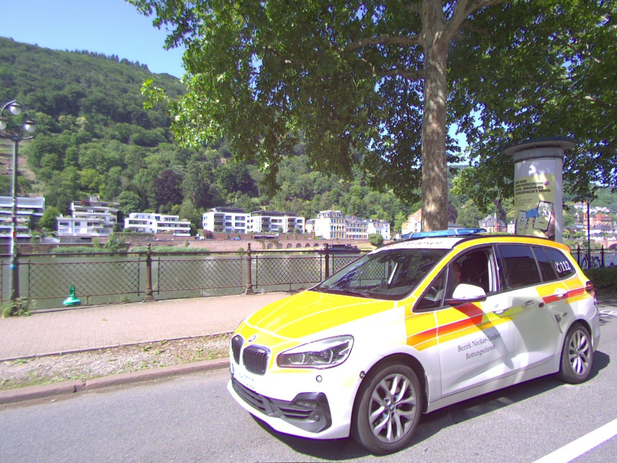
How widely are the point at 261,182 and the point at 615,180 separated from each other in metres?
25.0

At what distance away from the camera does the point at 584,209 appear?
18857mm

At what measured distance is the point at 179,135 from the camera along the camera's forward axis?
26.3 feet

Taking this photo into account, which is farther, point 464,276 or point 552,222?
point 552,222

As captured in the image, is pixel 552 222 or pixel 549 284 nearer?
pixel 549 284

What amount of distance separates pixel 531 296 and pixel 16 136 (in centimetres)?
876

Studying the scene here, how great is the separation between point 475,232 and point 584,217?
60.1 ft

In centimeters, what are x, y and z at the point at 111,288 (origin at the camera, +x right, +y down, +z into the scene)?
(-441, 123, 842)

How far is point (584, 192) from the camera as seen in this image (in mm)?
21640

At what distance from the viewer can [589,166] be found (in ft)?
71.2

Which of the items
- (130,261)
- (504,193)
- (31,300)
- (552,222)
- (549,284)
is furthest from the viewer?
(504,193)

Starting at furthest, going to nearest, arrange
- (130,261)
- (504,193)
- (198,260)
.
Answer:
(504,193)
(198,260)
(130,261)

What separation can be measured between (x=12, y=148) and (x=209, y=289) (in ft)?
16.9

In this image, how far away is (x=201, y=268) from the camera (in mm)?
9443

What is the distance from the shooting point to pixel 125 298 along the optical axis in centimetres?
861

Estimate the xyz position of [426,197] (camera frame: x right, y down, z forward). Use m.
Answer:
(2.76, -0.76, 8.93)

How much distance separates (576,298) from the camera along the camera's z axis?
174 inches

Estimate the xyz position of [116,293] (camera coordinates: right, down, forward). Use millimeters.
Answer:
(-4584, 1408, 8966)

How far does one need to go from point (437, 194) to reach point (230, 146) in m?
5.09

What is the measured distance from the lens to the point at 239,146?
9.83 meters

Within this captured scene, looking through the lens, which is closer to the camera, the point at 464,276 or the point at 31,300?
the point at 464,276

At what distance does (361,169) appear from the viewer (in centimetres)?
1794

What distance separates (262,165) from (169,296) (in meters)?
3.85
